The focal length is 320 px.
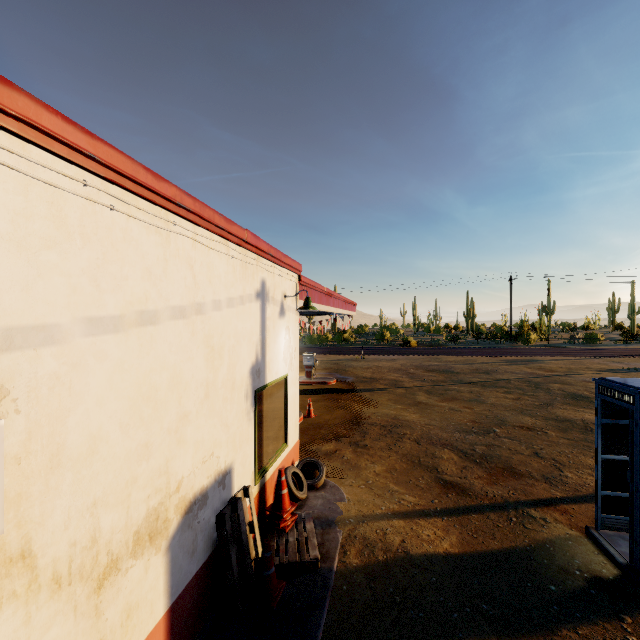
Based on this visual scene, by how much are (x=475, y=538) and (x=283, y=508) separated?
10.9 feet

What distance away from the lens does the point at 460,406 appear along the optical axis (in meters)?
13.5

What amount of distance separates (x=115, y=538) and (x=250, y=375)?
108 inches

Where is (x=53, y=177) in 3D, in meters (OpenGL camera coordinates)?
(-1.78, 0.95, -2.13)

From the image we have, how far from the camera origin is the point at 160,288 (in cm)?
313

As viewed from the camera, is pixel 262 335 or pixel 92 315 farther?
pixel 262 335

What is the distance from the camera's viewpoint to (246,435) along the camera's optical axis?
5000 millimetres

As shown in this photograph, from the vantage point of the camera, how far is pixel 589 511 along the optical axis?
20.2ft

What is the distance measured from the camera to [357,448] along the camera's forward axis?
9188 mm

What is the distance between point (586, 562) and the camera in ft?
16.0

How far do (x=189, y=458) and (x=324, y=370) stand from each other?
19.2 m

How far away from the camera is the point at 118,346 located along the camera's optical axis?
264 centimetres

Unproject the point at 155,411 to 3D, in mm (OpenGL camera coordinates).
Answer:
(-1573, -875, -3061)

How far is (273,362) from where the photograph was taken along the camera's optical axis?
616 centimetres

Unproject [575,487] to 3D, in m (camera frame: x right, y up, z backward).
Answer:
(5.58, -3.66, -6.99)

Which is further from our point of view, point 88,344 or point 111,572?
point 111,572

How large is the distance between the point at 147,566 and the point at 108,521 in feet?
2.61

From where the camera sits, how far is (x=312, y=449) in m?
9.18

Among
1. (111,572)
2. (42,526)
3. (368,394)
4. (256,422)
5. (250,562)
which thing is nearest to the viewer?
(42,526)

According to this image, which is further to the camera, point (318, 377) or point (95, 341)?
point (318, 377)

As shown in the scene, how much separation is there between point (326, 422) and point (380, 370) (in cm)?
1126

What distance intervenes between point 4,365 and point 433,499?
7.19m

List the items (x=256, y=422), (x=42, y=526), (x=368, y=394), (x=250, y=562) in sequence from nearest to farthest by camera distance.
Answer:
(x=42, y=526), (x=250, y=562), (x=256, y=422), (x=368, y=394)
